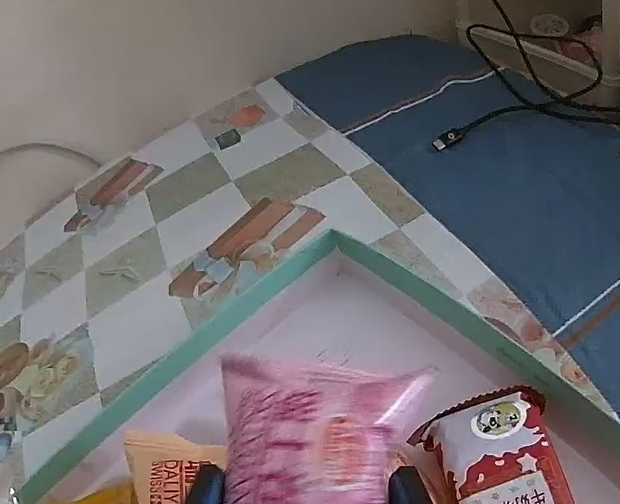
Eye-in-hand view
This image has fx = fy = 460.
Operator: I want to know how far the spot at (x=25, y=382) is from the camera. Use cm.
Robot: 26 centimeters.
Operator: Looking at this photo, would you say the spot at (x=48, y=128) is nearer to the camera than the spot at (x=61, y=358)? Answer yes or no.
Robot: No.
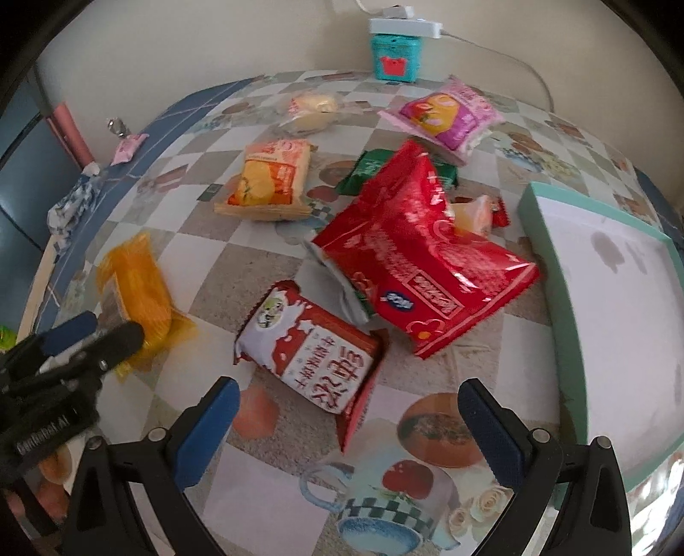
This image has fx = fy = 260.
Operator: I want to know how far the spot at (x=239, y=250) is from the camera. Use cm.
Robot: 18 centimeters.
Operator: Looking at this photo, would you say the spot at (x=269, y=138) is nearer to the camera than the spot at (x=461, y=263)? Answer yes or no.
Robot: No.
